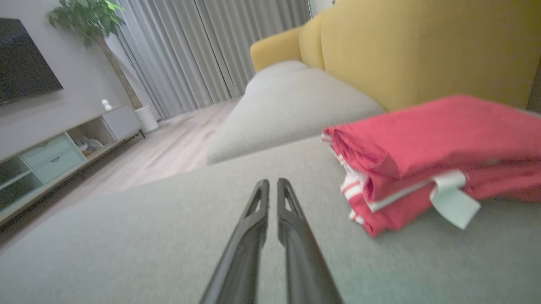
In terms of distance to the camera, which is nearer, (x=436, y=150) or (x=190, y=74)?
(x=436, y=150)

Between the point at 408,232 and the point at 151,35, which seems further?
the point at 151,35

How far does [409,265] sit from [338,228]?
62mm

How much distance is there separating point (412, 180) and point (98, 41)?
12.272ft

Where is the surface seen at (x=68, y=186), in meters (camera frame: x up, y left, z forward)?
(-0.177, 2.003, 1.989)

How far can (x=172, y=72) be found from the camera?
134.91 inches

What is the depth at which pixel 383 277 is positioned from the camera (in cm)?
15.2

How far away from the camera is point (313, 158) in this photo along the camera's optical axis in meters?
0.32

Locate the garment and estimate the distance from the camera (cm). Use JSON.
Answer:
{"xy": [431, 156], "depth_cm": 16.4}

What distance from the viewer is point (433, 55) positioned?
1.436 ft

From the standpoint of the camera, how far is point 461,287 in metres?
0.13

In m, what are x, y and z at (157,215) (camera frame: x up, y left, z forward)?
(-0.071, 0.170, 0.310)

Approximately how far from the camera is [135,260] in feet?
0.79

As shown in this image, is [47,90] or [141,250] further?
[47,90]

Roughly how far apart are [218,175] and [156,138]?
104.94 inches

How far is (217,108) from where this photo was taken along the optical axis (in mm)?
3116

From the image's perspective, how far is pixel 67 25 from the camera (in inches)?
89.93

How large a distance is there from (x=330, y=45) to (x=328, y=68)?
16.7cm
